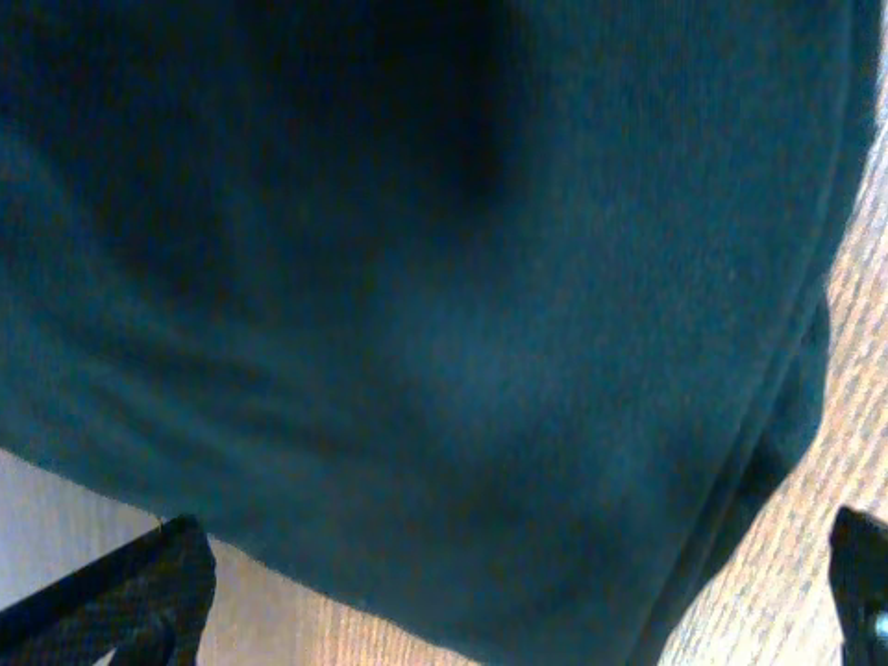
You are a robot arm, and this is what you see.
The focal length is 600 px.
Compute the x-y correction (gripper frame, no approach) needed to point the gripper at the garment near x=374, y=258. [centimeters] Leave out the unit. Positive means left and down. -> (2.7, -3.2)
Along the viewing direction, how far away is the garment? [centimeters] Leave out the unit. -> 12.9
